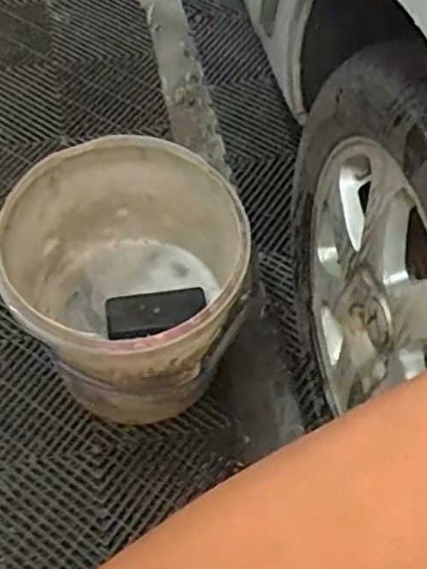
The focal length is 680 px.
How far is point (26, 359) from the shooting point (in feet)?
3.333

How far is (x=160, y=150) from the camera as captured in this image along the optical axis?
841 mm

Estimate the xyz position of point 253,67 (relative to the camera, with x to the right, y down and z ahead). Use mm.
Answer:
(78, -424, 1350)

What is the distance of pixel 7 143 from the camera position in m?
1.224

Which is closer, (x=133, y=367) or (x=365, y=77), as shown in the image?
(x=365, y=77)

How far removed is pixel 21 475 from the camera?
0.935 metres

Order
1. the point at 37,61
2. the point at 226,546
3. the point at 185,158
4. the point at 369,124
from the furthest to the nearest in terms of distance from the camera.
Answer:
1. the point at 37,61
2. the point at 185,158
3. the point at 369,124
4. the point at 226,546

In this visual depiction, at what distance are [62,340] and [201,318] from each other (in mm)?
151

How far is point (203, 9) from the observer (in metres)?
1.445

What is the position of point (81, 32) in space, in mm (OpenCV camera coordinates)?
(-261, -498, 1356)

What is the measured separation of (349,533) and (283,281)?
2.951 feet

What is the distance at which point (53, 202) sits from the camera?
2.895ft

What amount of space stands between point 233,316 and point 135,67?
723mm

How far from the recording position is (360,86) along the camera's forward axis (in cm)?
67.8

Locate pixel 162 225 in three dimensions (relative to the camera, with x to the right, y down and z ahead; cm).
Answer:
(-7.3, -8.4, 96.9)

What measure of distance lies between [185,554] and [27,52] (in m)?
1.309

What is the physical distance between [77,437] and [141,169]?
38.8cm

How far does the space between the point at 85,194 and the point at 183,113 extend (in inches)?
17.94

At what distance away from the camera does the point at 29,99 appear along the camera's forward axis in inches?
50.33

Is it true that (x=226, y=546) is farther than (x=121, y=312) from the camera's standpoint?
No

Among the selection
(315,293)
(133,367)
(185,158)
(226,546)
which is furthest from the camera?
(315,293)

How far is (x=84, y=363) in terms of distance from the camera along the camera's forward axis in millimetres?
741

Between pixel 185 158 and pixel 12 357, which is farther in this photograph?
pixel 12 357
